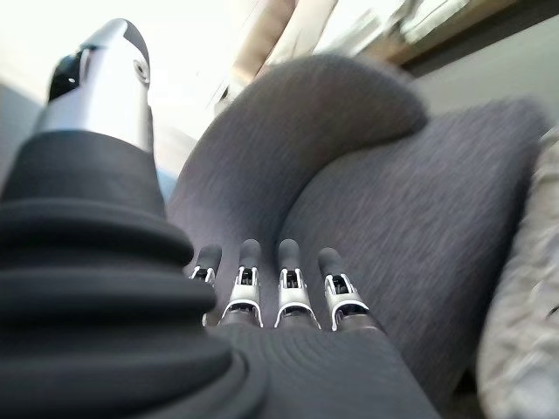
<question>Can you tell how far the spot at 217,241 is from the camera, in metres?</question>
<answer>0.777 m</answer>
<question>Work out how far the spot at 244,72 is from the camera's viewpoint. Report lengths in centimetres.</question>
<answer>216.2 cm</answer>
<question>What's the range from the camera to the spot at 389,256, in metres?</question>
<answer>0.488 m</answer>
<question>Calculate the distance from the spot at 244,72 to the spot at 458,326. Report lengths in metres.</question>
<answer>2.142 m</answer>
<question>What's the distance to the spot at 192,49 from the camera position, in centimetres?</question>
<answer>205.9 cm</answer>
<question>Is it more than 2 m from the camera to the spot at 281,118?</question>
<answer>no</answer>
